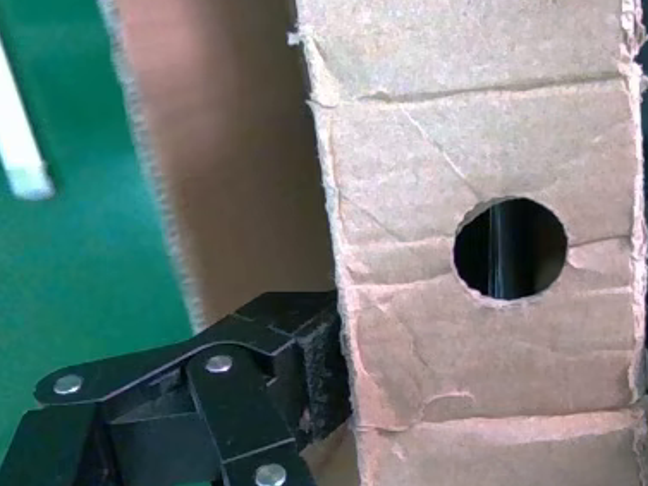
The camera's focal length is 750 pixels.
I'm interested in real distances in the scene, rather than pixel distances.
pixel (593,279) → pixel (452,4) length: 0.05 m
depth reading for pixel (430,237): 0.13 m
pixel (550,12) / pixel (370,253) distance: 0.05 m
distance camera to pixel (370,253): 0.13 m
